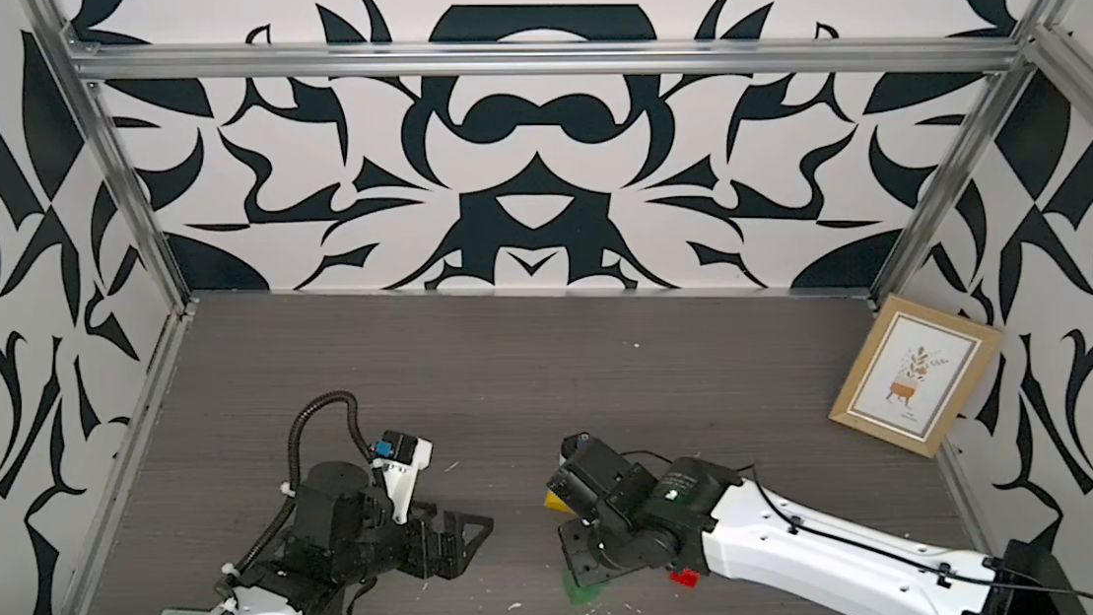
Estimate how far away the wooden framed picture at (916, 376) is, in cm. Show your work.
Edge pixels: (890, 442), (943, 310)
Real size ~ 19.1 cm
Size in the image = sqrt((943 - 890)**2 + (442 - 310)**2) = 142 px
Focal length ~ 750 px
Depth = focal length * real size / size in the image = 750 * 19.1 / 142 = 100.9 cm
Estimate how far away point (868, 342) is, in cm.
102.5
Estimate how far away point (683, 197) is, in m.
1.123
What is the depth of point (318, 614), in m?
0.642
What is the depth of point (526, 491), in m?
1.000
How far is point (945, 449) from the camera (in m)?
1.104
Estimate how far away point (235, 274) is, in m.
1.224
